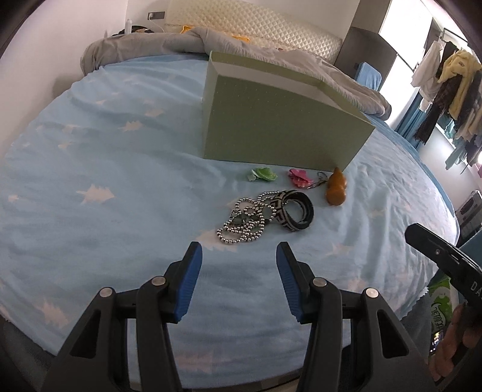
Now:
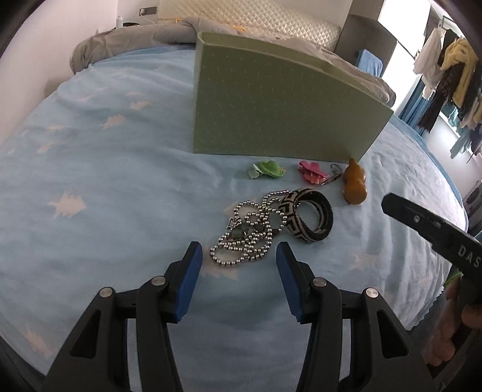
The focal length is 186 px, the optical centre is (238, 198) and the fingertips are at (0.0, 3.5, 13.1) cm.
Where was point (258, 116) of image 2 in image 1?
[257, 131]
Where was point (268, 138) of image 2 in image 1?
[265, 149]
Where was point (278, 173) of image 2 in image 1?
[271, 177]
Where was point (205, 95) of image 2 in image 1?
[215, 113]
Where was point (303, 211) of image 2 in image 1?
[290, 207]
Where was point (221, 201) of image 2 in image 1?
[225, 197]
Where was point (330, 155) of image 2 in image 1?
[317, 164]
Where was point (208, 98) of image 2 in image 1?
[218, 116]
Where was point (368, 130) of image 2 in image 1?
[352, 144]
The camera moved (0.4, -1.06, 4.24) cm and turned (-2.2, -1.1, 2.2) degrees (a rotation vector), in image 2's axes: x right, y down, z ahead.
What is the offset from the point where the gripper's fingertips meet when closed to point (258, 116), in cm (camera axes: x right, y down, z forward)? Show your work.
Match in image 1: (257, 131)
Lens distortion: small
Corrected for the turn = (257, 131) rotated by (2.2, 1.1, -2.2) degrees = (258, 122)
Shift in y = 122 − 116 = 6 px, too small to triangulate
Depth by eye ≈ 15.2 cm
Right of the camera ≈ 1.8 cm
Down from the camera ≈ -7.3 cm
From the fingertips = (right, down, depth) − fingertips = (1.8, -7.3, 15.2) − (0.0, 3.5, 13.1) = (1.8, -10.8, 2.1) cm
Between the fingers? no
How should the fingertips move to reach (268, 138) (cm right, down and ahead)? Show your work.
Match in image 1: (265, 149)
Lens distortion: small
Corrected for the turn = (265, 149) rotated by (2.2, 1.1, -2.2) degrees = (267, 140)
Shift in y = 140 − 138 = 2 px, too small to triangulate
Depth by eye ≈ 17.6 cm
Right of the camera ≈ 3.0 cm
Down from the camera ≈ -5.9 cm
From the fingertips = (right, down, depth) − fingertips = (3.0, -5.9, 17.6) − (0.0, 3.5, 13.1) = (3.0, -9.4, 4.5) cm
Between the fingers? no
